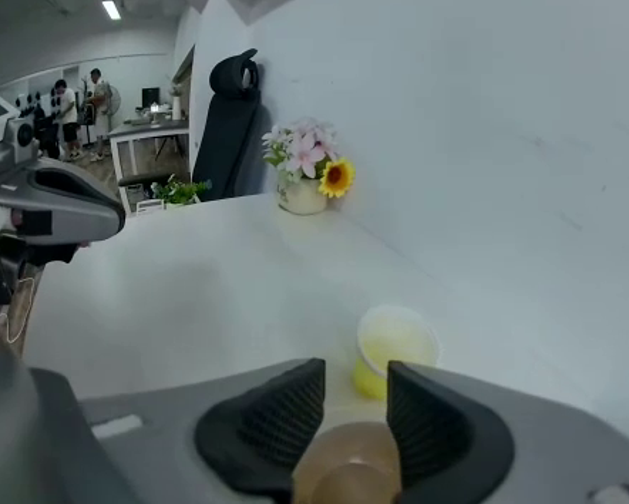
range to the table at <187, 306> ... 0.256 metres
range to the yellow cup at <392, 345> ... 0.176 metres
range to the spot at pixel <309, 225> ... 0.448 metres
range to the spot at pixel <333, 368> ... 0.212 metres
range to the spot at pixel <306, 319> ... 0.262 metres
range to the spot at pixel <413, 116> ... 0.302 metres
